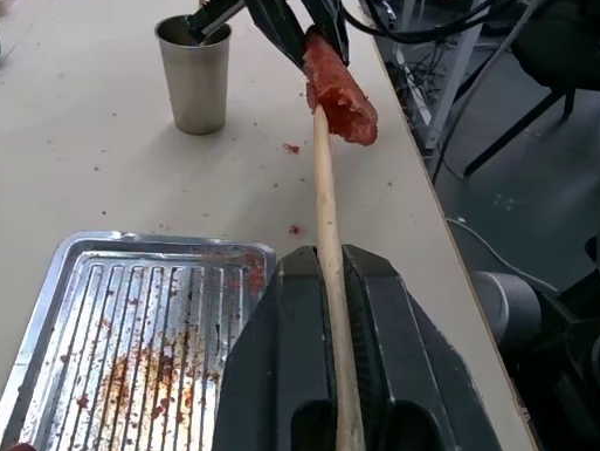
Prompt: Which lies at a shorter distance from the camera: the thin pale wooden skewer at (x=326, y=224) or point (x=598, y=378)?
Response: the thin pale wooden skewer at (x=326, y=224)

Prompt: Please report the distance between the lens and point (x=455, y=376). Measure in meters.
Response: 0.063 m

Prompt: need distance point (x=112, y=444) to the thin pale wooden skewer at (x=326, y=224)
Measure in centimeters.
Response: 18.5 cm

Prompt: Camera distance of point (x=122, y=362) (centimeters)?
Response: 24.4 cm

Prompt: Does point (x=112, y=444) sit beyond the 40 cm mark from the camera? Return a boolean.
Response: false

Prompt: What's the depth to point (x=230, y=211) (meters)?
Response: 0.341 m

